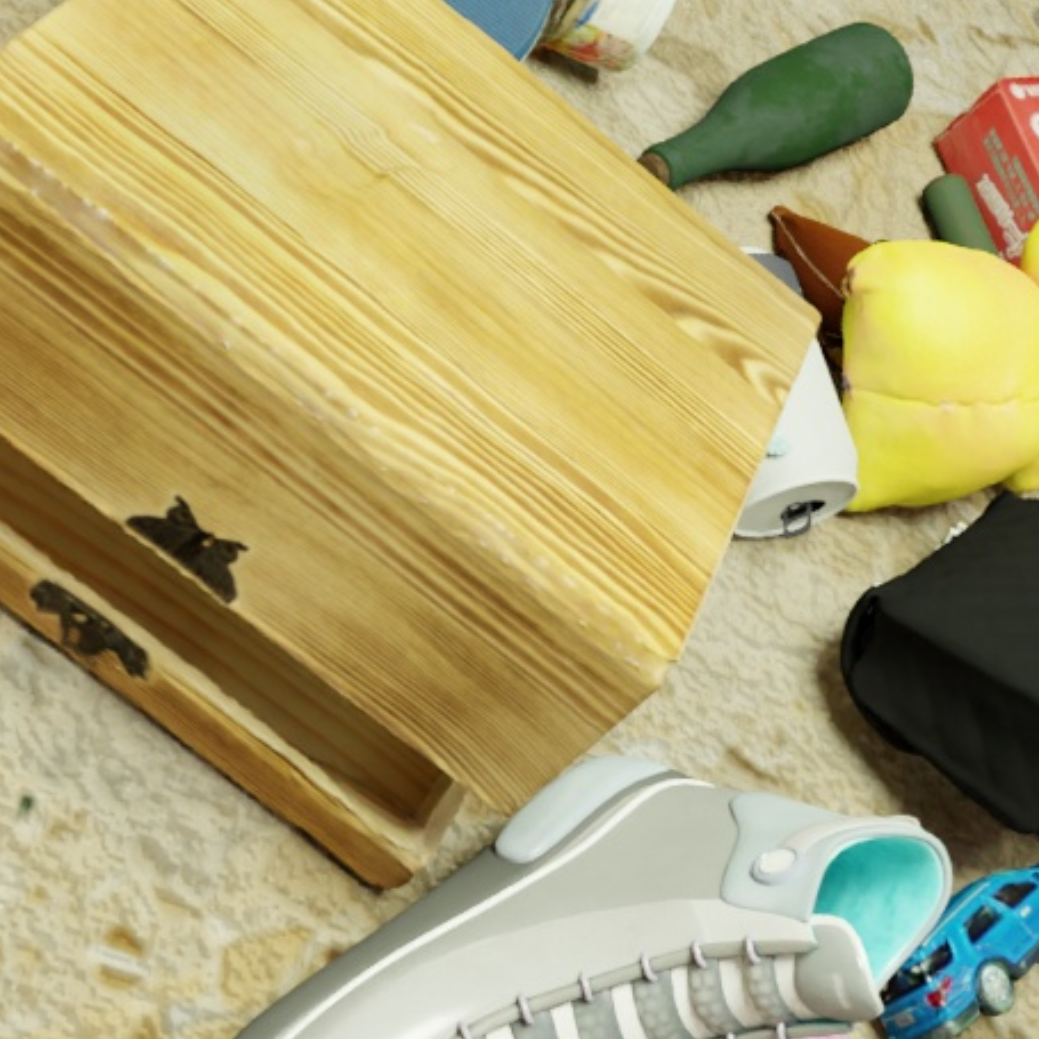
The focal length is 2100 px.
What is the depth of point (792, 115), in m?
0.970
